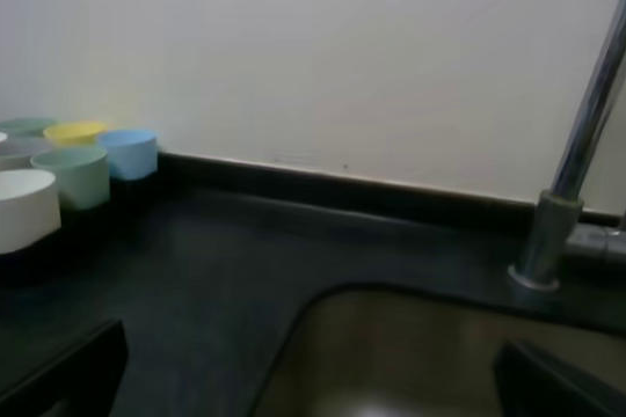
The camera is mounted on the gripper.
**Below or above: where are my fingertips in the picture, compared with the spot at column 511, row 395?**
The fingertips appear above the spot at column 511, row 395 in the picture.

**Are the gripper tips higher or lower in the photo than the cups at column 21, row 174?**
In the photo, the gripper tips appear lower than the cups at column 21, row 174.

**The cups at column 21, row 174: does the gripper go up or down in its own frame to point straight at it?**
The gripper should go down.

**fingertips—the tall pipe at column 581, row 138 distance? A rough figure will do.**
I estimate 36 centimetres.

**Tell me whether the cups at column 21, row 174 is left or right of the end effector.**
Left, that's it.

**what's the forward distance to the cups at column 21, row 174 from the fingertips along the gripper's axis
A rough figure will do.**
28 centimetres along the approach axis.

